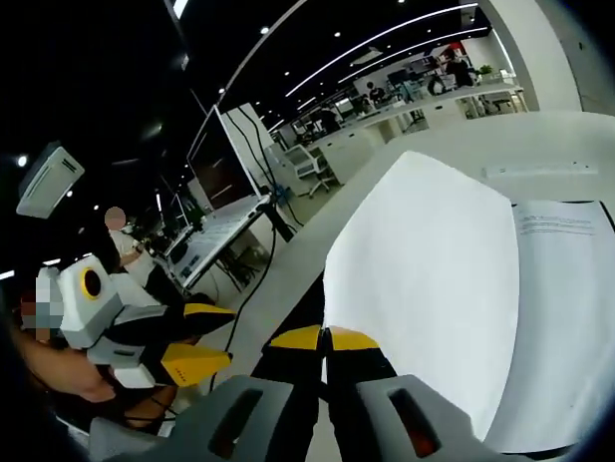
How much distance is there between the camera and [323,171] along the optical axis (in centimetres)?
317.9

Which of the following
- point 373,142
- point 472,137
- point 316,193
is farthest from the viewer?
point 316,193

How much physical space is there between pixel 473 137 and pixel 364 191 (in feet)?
1.385

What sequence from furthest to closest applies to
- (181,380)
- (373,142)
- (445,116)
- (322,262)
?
(373,142) > (445,116) > (322,262) > (181,380)

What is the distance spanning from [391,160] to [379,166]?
50 millimetres

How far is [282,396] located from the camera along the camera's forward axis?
4.8 centimetres

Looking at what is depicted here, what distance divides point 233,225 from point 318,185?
293.9 cm

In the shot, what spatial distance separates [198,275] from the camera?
348mm

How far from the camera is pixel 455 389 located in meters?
0.093

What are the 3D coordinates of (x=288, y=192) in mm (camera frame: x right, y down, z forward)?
(-355, -724, 3867)

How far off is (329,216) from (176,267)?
1.396 feet

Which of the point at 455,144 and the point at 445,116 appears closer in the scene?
the point at 455,144

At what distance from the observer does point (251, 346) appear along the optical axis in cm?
28.3

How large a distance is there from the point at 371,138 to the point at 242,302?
95.85 inches

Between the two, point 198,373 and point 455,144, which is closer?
point 198,373

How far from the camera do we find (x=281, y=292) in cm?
36.7

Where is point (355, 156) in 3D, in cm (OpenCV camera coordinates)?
(58.9, -94.0, 246.9)

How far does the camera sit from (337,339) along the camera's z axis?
8.8 cm

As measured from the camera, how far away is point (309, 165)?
3.077 meters

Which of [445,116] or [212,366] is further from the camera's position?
[445,116]

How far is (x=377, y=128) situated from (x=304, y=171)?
1296 mm

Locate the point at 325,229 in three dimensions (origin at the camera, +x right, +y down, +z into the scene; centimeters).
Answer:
(4.2, -0.5, 48.7)

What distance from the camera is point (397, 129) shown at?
2.729 m
